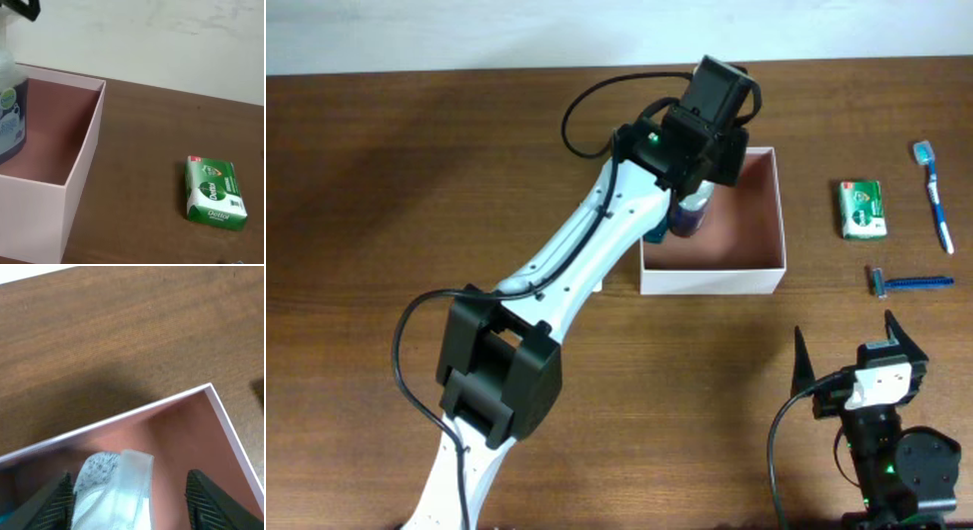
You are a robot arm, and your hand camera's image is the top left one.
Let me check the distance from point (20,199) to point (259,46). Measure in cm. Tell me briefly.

It's about 51.2 centimeters.

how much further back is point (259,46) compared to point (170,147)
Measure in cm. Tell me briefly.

12.6 centimeters.

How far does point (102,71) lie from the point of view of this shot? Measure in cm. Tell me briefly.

61.9 centimeters.

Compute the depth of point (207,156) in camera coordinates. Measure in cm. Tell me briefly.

It's roughly 45.2 centimeters from the lens.

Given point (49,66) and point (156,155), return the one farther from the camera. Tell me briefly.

The more distant is point (49,66).

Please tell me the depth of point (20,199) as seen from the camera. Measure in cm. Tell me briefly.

Roughly 22.2 centimeters.

